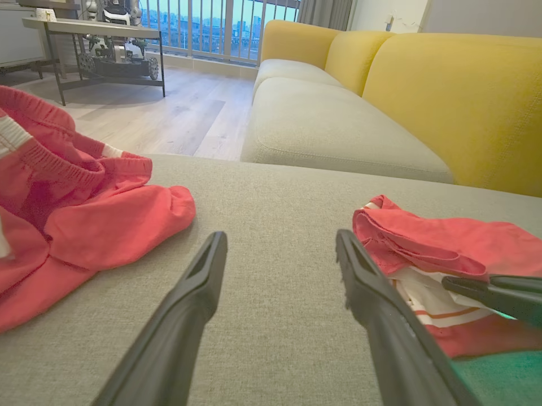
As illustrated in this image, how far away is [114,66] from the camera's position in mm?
2463

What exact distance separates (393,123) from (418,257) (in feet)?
2.896

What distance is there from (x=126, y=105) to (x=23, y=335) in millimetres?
2101

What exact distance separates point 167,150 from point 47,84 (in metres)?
1.578

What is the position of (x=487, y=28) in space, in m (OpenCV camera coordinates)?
(0.924, -0.750, 1.135)

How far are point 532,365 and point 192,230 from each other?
334 millimetres

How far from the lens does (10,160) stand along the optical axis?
0.190 metres

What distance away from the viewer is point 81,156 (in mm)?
239

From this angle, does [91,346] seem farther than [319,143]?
No

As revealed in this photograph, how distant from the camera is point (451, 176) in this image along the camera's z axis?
73.6 cm

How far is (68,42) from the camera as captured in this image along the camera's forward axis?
244.5 centimetres

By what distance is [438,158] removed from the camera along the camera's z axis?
30.69 inches

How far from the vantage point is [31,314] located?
0.640ft

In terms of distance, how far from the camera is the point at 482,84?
722mm

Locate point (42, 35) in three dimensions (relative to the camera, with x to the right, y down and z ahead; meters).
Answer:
(-1.794, -1.323, 2.172)

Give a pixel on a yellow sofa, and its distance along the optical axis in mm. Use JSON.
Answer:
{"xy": [482, 101], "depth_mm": 710}

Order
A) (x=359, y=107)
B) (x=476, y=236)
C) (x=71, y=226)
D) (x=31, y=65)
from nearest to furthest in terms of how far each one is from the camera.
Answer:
(x=71, y=226)
(x=476, y=236)
(x=359, y=107)
(x=31, y=65)

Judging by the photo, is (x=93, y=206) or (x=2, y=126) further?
(x=93, y=206)
